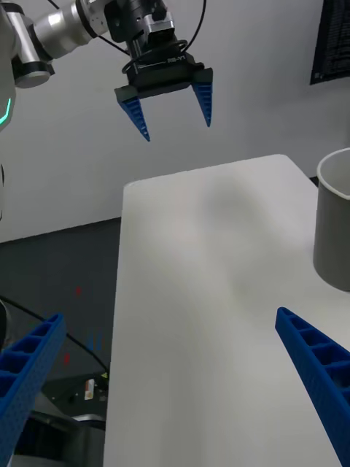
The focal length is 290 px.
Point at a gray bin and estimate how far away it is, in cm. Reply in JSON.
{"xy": [333, 219], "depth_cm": 49.5}
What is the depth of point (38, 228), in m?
2.085
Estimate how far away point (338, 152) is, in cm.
54.4
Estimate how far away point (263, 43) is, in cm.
153.2
